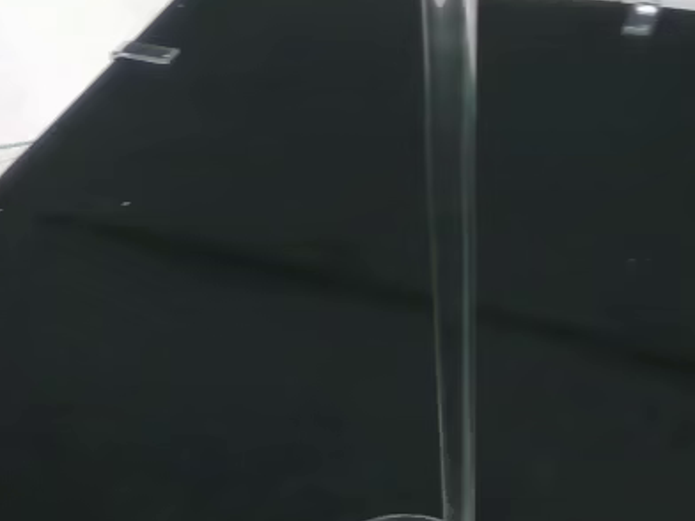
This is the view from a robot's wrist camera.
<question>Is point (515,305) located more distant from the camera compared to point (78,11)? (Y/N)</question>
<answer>N.</answer>
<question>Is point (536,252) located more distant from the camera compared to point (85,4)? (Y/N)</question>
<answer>N.</answer>
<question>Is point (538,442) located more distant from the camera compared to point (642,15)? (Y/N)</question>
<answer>N.</answer>
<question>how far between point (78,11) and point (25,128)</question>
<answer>47.6 cm.</answer>
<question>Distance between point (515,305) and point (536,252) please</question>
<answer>4.5 cm.</answer>
